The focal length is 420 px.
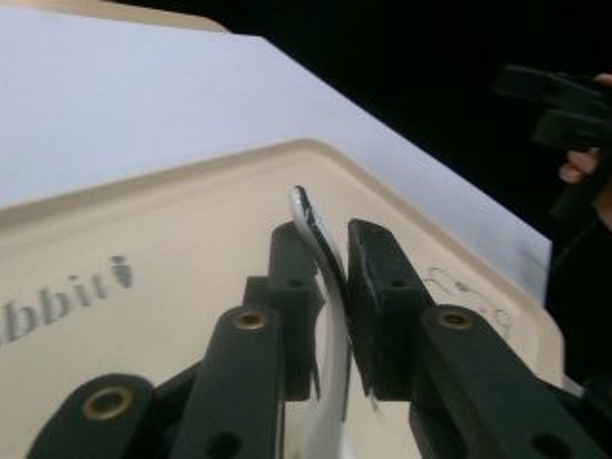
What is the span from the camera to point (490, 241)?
1.412ft

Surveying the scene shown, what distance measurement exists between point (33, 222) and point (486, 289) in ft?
1.048

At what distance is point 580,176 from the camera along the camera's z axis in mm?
346

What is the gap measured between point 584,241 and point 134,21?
54.0cm

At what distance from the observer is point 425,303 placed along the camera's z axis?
7.7 cm

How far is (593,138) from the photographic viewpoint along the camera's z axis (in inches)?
10.97

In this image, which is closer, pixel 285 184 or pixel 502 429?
pixel 502 429

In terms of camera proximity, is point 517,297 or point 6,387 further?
point 517,297

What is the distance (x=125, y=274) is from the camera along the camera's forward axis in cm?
19.0

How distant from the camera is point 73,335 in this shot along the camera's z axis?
15.7 centimetres

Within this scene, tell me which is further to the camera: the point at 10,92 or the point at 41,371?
the point at 10,92

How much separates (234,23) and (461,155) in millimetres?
729

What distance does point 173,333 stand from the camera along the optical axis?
17.9 cm

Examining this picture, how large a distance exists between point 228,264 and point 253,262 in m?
0.017

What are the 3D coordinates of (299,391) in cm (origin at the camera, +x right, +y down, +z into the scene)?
(-0.1, 3.1, 8.0)

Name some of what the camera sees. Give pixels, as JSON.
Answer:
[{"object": "handle", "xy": [333, 327]}]

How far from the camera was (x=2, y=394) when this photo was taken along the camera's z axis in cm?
13.2

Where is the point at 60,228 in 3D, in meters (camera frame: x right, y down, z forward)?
(-0.116, 0.000, 0.190)
